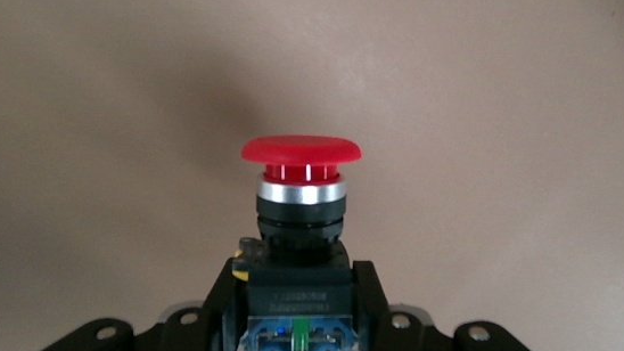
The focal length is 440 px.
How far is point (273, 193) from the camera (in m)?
0.140
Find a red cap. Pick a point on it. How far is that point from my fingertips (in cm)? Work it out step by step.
Where the fingertips would meet: pixel (304, 285), depth ≈ 16.4 cm
Red cap: pixel (301, 160), depth ≈ 13.9 cm
Forward = object depth - fingertip depth = 13.9 - 16.4 = -2.5 cm
Right of the fingertips ≈ 0.1 cm
Down from the fingertips ≈ -4.9 cm
Total distance = √(forward² + right² + down²) = √((-2.5)² + 0.1² + (-4.9)²) = 5.5 cm
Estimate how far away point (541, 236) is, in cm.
38.3
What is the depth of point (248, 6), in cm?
32.5
